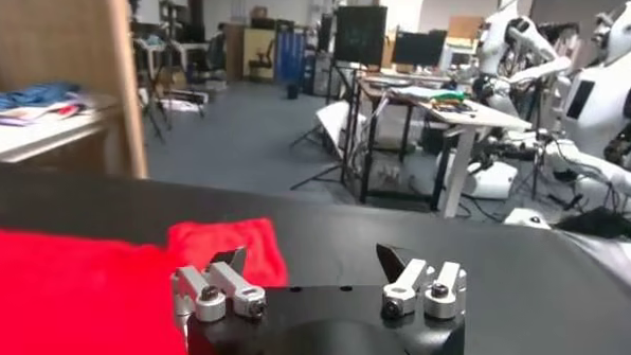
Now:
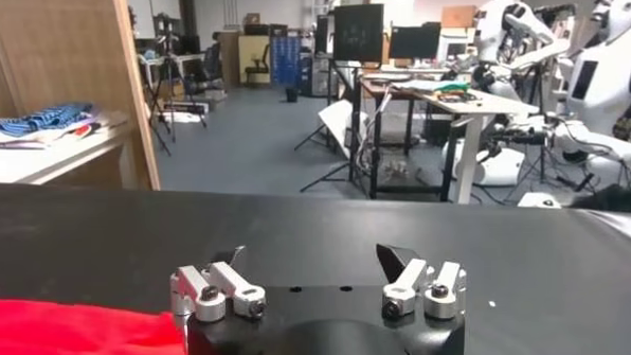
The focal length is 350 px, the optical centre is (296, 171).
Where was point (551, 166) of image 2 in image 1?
[542, 183]
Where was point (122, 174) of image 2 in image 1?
[106, 158]
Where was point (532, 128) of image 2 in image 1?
[523, 144]
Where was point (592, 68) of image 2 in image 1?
[589, 88]
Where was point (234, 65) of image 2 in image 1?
[238, 57]
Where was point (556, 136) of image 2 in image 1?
[546, 153]
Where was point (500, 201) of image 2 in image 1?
[489, 215]
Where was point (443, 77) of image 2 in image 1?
[442, 86]
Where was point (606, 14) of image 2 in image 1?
[606, 35]
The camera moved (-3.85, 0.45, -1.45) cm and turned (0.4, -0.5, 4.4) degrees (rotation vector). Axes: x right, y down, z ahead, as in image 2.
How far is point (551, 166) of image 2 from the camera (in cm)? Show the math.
In image 1: (542, 183)
Lens distortion: small
With the camera's turn undone = (542, 183) rotated by (-0.4, 0.5, -4.4) degrees = (547, 166)
Disparity in x = 547 - 551 = -4 px, too small to triangulate
Estimated depth ≈ 288.3 cm
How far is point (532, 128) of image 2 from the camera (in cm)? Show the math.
In image 1: (523, 144)
Lens distortion: small
With the camera's turn undone = (523, 144) rotated by (-0.4, 0.5, -4.4) degrees = (525, 129)
Disparity in x = 525 - 532 = -7 px, too small to triangulate
Estimated depth ≈ 131.7 cm
